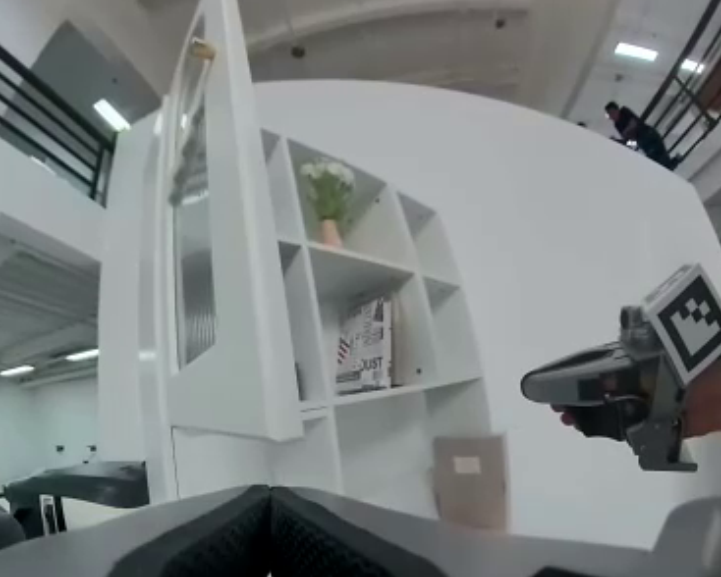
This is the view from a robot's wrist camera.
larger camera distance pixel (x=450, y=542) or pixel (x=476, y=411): pixel (x=476, y=411)
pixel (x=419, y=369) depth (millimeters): 836
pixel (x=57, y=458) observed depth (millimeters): 3316
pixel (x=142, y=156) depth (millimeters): 1799
